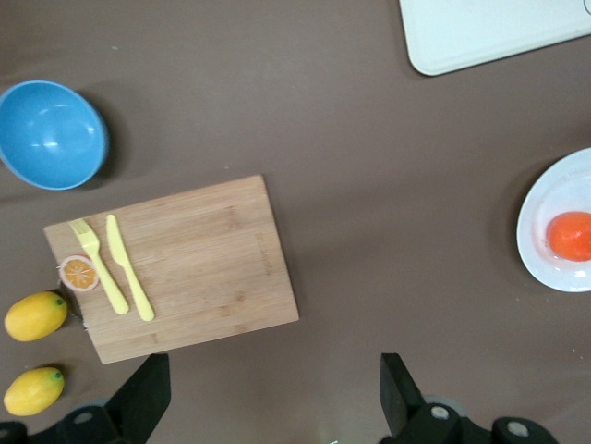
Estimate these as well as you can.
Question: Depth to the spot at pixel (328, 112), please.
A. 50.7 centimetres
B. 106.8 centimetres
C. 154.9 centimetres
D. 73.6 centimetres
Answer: A

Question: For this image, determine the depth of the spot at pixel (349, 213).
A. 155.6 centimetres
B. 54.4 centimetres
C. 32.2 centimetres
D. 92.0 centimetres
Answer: B

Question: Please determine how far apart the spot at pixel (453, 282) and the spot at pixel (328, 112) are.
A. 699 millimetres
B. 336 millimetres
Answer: B

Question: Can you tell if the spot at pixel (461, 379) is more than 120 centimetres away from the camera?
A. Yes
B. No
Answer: B

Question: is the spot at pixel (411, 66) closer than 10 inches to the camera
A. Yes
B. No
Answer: B

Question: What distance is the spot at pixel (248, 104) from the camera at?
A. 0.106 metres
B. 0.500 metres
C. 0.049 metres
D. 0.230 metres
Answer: B

